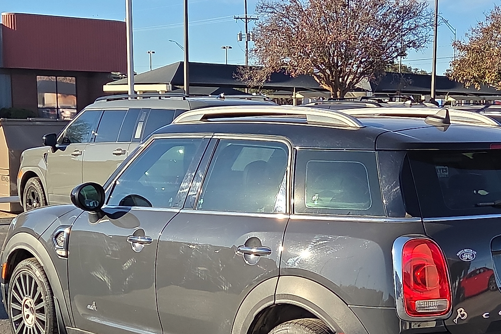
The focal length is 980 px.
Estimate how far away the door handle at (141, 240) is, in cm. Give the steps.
Edges: (127, 237), (152, 241)
Physical size ≈ 13.4 cm
Size in the image = √((152 - 127)² + (241 - 237)²) = 25 px
Depth = focal length · physical size / size in the image = 980 · 13.4 / 25 = 525.3 cm
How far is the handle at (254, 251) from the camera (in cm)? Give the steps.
Edges: (236, 250), (271, 251)
Physical size ≈ 15.9 cm
Size in the image = √((271 - 236)² + (251 - 250)²) = 35 px
Depth = focal length · physical size / size in the image = 980 · 15.9 / 35 = 445.2 cm
